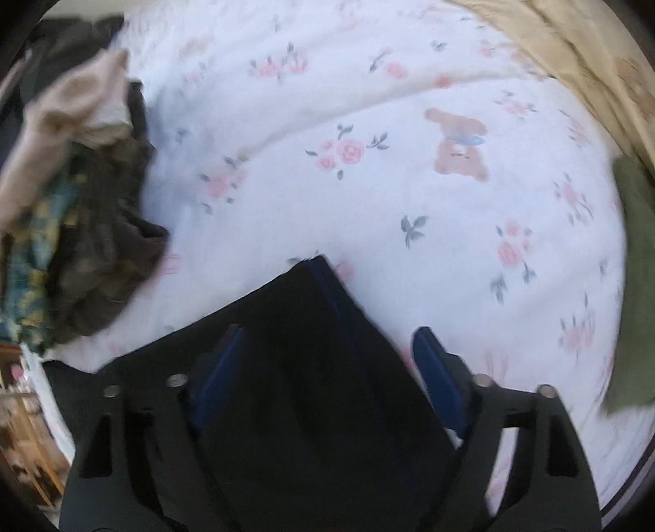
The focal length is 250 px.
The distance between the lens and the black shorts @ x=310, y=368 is 5.2 inches.
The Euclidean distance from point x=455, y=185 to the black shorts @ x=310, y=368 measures 5.7 inches.
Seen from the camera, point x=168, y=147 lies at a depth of 6.8 inches.
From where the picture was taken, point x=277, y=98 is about 6.6 inches away.
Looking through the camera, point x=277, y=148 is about 6.4 inches away.
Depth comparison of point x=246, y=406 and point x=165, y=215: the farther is point x=165, y=215.
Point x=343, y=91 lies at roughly 6.5 inches from the camera.
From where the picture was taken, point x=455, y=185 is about 5.8 inches away.
